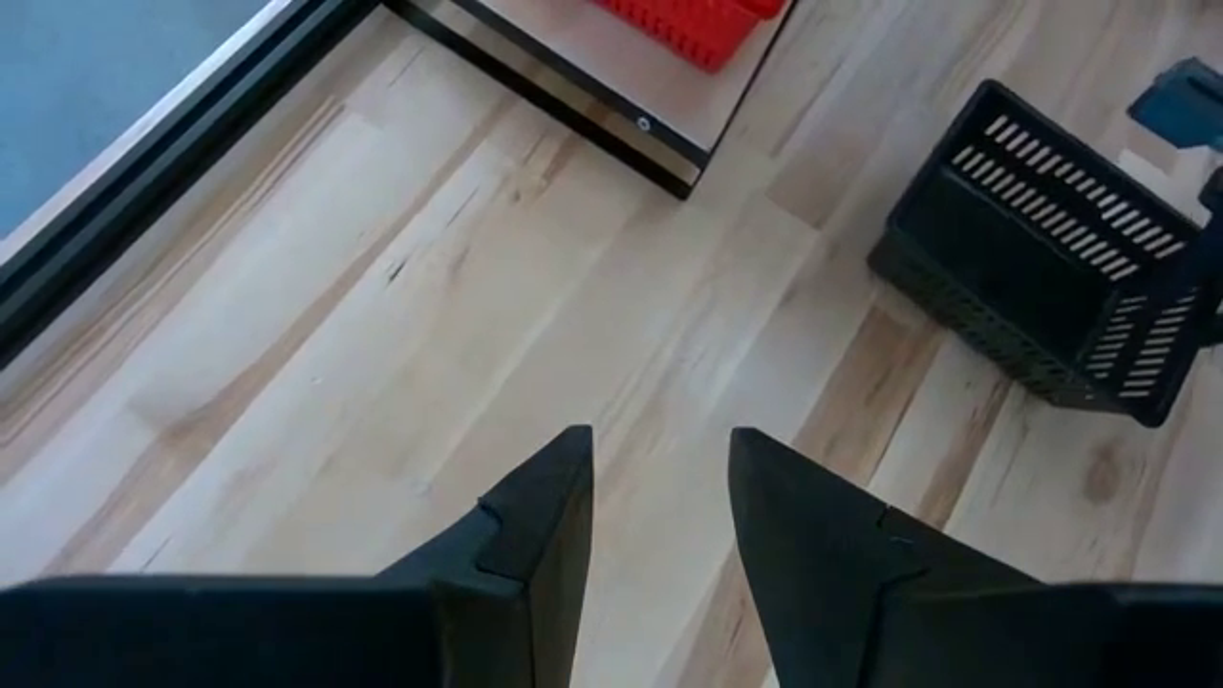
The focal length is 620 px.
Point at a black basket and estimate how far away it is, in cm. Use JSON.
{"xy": [1029, 237], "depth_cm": 36.4}
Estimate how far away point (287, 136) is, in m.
0.32
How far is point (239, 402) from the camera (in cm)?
28.8
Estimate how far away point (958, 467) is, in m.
0.33
